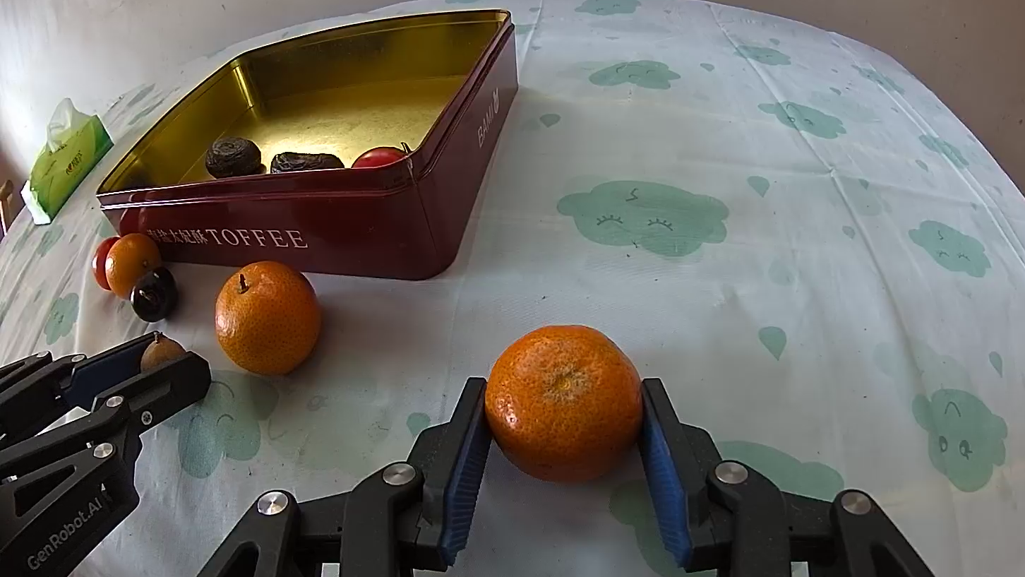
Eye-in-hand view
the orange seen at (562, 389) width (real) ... 3.8 cm
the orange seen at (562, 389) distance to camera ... 9.9 cm
